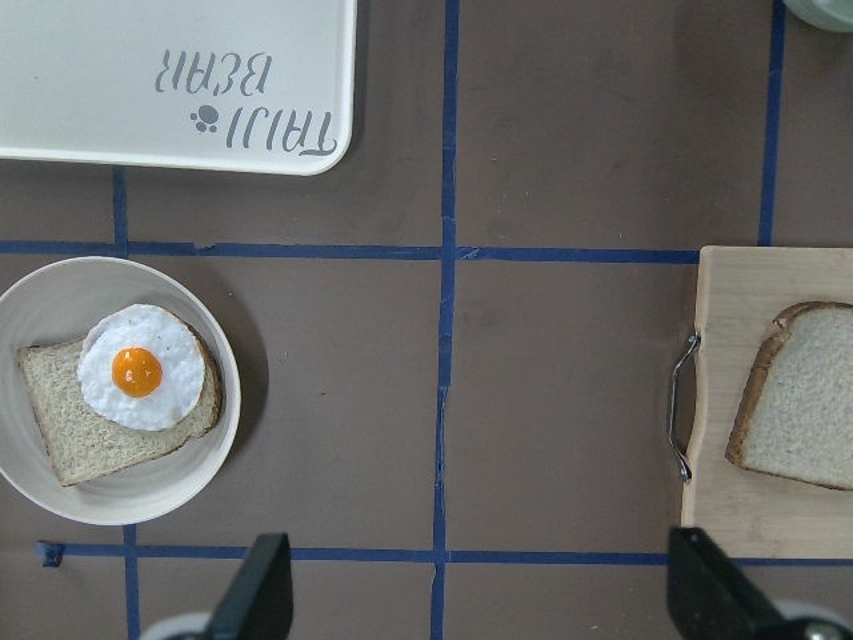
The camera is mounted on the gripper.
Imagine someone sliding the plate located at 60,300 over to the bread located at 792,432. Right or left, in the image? right
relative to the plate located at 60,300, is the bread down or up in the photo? down
